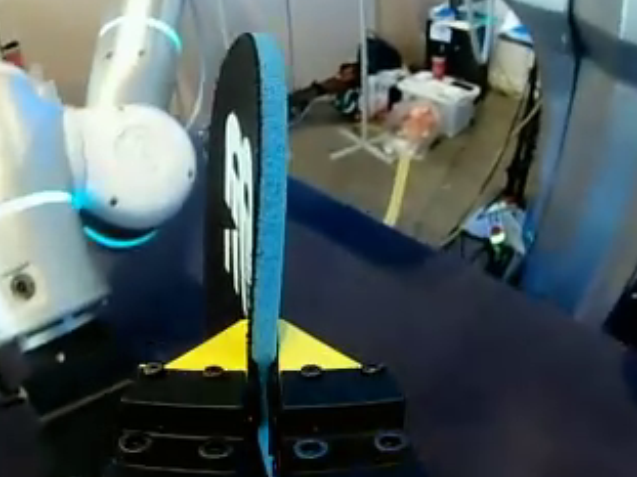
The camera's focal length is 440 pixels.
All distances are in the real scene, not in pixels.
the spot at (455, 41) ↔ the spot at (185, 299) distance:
231.7 cm
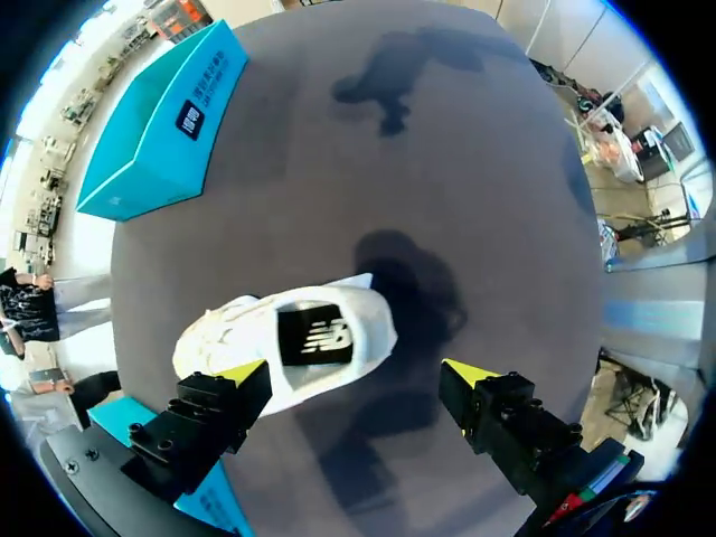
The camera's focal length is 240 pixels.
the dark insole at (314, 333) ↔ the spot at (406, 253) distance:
13.2 cm
